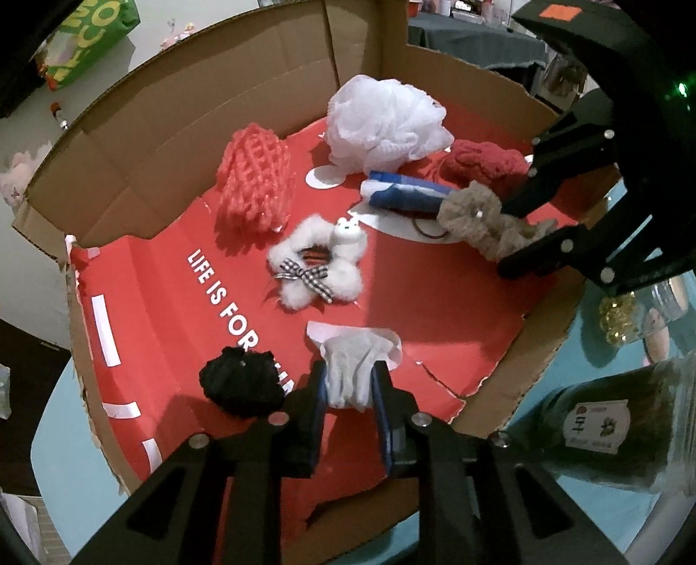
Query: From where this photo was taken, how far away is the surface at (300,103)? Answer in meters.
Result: The camera is 0.197m from the surface at (300,103).
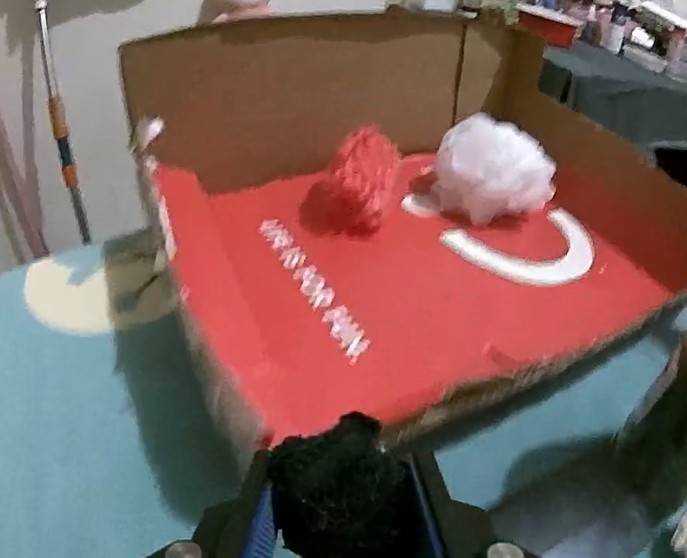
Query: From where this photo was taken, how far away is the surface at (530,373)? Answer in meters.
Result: The camera is 0.200m from the surface at (530,373).
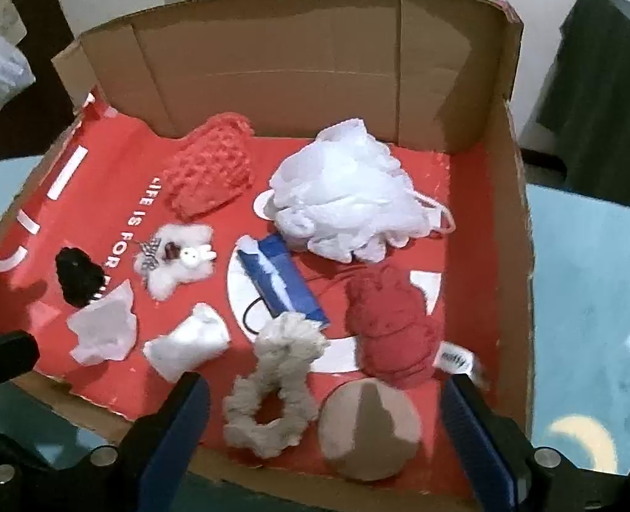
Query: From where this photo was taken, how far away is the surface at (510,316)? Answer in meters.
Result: The camera is 0.159m from the surface at (510,316).
